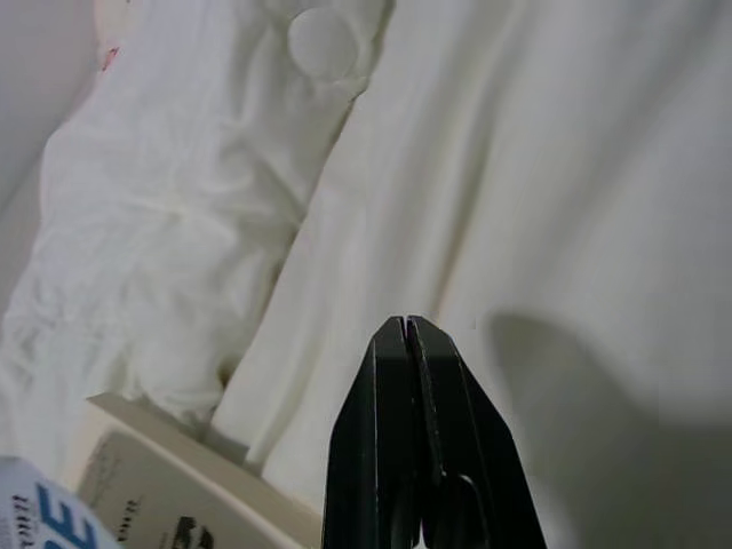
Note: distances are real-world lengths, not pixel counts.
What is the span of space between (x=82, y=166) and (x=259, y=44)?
0.301 meters

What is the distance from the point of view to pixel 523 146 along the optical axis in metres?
0.146

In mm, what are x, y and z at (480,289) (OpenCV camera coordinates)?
(35, 6, 141)

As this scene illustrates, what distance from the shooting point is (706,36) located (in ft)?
0.410

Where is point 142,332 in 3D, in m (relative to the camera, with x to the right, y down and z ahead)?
(-0.122, 0.034, 0.251)

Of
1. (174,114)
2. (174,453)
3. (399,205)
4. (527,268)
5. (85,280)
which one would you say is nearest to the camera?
(527,268)

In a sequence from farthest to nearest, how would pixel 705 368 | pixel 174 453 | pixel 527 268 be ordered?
pixel 174 453 > pixel 527 268 > pixel 705 368

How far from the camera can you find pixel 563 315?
12.2 centimetres

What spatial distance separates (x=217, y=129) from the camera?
238 mm

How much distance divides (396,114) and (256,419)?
0.486 ft

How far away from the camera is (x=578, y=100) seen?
14.0 cm

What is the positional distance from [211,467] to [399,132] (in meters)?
0.161

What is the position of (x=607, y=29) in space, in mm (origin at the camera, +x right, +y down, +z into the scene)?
(74, -74, 142)

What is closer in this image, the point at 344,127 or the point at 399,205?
the point at 399,205

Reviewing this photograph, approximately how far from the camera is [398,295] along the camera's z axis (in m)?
0.159

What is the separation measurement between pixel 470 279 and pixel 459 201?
0.028m

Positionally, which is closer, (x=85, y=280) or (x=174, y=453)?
(x=174, y=453)

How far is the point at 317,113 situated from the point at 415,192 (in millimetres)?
99

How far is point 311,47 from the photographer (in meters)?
0.241

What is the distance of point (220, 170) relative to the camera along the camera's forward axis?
0.235 m

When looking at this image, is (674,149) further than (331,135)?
No

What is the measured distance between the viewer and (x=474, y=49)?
177 millimetres

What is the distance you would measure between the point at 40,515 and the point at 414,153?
0.236m
